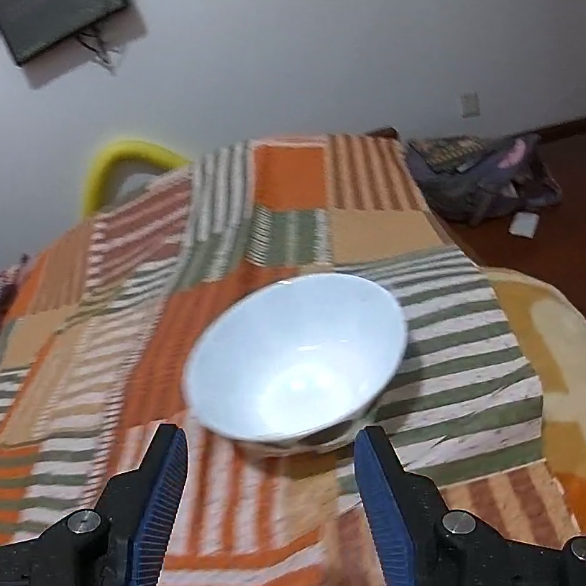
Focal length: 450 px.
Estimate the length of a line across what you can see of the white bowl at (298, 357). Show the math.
Real size ≈ 14.4 cm
Edges: (193, 413), (400, 308)
Apparent size = √((400 - 193)² + (413 - 308)²) = 232 px
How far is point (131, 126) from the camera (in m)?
1.289
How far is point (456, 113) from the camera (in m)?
1.432
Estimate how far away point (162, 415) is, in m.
0.336
